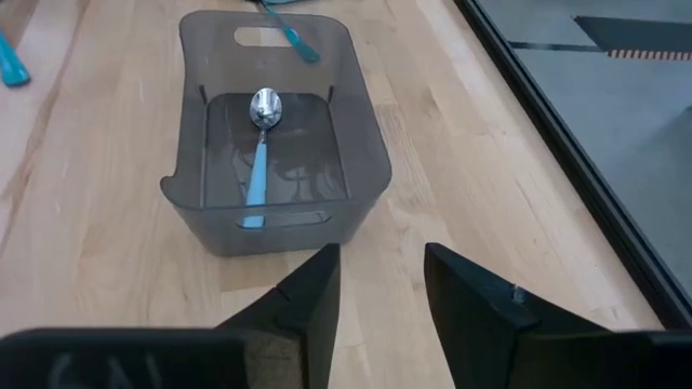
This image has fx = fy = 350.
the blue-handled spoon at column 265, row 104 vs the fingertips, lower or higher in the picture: higher
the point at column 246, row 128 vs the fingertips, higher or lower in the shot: higher
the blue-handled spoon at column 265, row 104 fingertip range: 25.8 centimeters
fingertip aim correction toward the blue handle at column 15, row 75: 30.9 centimeters to the left, 4.8 centimeters up
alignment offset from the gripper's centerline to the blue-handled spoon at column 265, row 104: 8.9 centimeters to the left, 2.2 centimeters up
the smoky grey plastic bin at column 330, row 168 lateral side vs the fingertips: left
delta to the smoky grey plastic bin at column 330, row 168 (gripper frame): 2.8 centimeters to the left, 3.2 centimeters down, 21.3 centimeters forward
